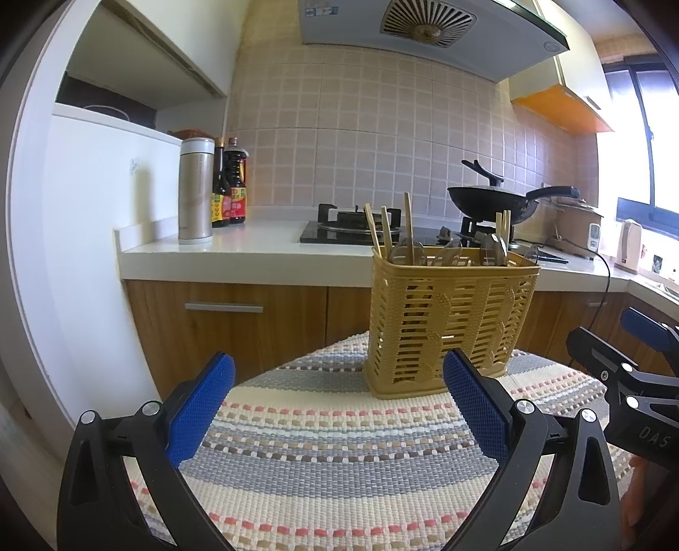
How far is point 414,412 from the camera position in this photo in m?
0.230

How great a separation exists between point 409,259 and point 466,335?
9.6 cm

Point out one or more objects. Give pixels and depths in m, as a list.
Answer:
- striped woven mat (331, 449): 0.189 m
- tan plastic utensil basket (448, 326): 0.225 m

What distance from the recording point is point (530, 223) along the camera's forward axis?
100.7cm

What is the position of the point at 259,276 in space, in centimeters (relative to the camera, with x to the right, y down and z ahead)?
(-12.1, -0.7, 38.4)

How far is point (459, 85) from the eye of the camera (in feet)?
2.621

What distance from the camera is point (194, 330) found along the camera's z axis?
0.418 metres

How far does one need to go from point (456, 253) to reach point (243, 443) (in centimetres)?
29.4

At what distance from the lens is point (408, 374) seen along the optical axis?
24.4 centimetres

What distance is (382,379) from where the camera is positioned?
24.6 cm

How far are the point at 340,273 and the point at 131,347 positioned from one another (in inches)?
17.46

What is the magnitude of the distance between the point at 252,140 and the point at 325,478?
3.317 ft

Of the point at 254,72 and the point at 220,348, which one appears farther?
the point at 254,72

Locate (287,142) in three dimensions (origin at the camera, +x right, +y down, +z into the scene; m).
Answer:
(-0.191, -0.514, 0.852)

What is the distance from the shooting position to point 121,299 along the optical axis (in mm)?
364

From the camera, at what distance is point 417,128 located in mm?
863

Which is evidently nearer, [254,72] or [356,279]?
[356,279]

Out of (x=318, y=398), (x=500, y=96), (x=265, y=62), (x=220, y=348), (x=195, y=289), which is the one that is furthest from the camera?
(x=500, y=96)
